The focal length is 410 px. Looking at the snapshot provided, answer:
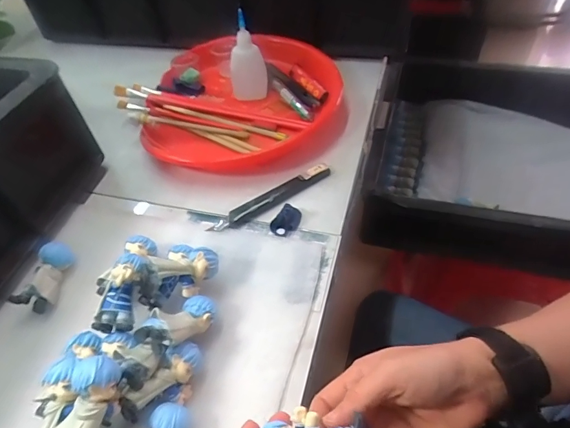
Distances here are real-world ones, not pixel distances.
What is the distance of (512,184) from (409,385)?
2.039ft

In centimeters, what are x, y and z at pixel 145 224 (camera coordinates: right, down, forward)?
(-14.1, 1.0, 41.6)

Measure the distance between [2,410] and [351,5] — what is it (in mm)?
570

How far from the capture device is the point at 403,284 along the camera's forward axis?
109.1 cm

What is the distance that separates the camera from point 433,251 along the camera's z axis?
2.105 ft

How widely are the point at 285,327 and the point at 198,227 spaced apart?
0.449 ft

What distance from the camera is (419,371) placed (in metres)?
0.26

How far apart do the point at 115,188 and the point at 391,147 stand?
53.1cm

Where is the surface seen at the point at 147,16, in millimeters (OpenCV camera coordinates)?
(-200, -286, 595)

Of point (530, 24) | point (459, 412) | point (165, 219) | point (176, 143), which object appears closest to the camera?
point (459, 412)

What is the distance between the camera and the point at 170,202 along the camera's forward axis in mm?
433

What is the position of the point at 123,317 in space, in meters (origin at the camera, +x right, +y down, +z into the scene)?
(-0.121, 0.077, 0.309)

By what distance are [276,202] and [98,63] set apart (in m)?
0.40

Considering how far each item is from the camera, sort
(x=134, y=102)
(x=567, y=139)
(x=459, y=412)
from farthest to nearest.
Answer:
(x=567, y=139)
(x=134, y=102)
(x=459, y=412)

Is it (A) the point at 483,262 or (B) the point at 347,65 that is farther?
(A) the point at 483,262

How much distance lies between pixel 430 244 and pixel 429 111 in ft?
1.13

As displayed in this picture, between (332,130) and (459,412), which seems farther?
(332,130)

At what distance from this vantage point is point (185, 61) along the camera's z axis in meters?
0.57

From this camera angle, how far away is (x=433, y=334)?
57.4 cm

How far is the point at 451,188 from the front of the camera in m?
0.73

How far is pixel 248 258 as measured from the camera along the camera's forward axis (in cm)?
37.4

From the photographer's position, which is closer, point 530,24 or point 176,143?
point 176,143

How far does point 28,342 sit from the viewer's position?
1.135ft
